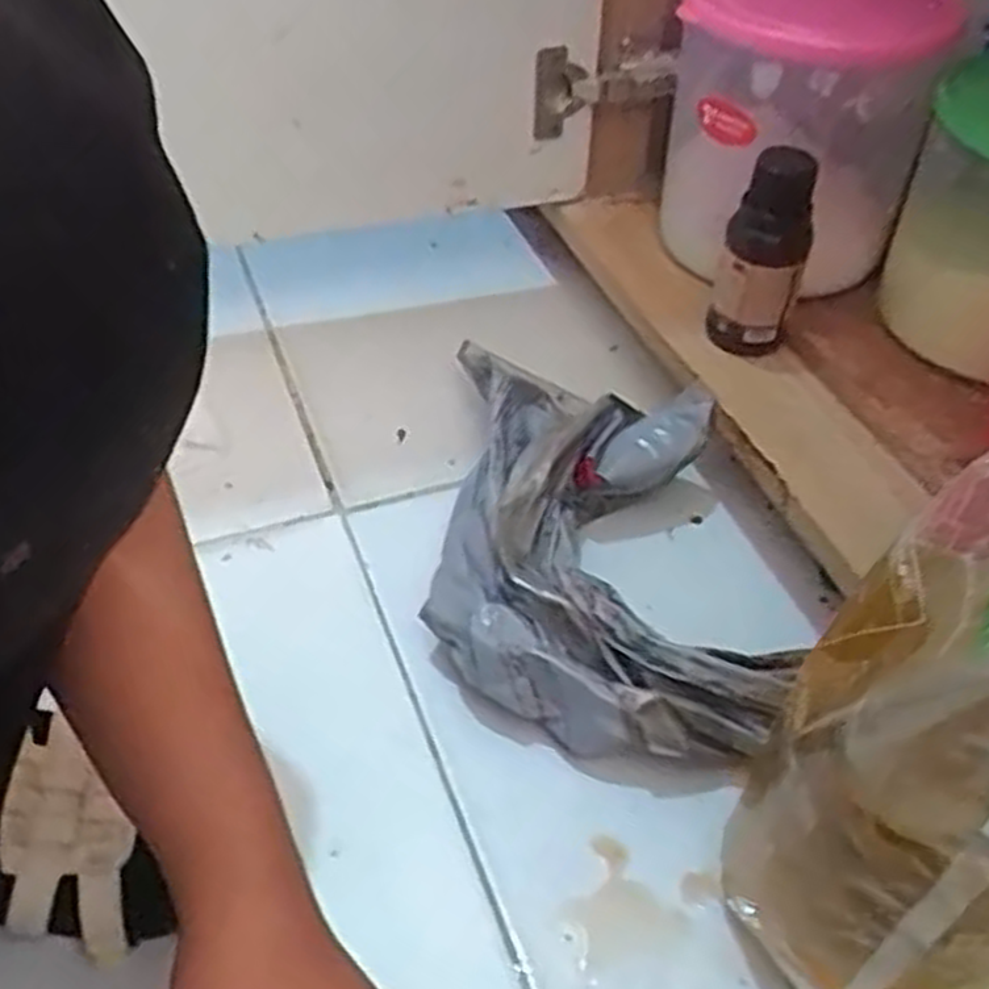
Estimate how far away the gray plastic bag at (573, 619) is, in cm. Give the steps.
Edge pixels: (610, 393), (610, 759)
Actual size ≈ 20.3 cm
Size in the image = 759 - 393 = 366 px
Focal length ≈ 1030 px
Depth = focal length · actual size / size in the image = 1030 · 20.3 / 366 = 57.1 cm
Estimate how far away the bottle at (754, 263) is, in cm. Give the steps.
Edge pixels: (800, 148), (734, 355)
Actual size ≈ 12.2 cm
Size in the image = √((800 - 734)² + (355 - 148)²) = 217 px
Depth = focal length · actual size / size in the image = 1030 · 12.2 / 217 = 57.9 cm
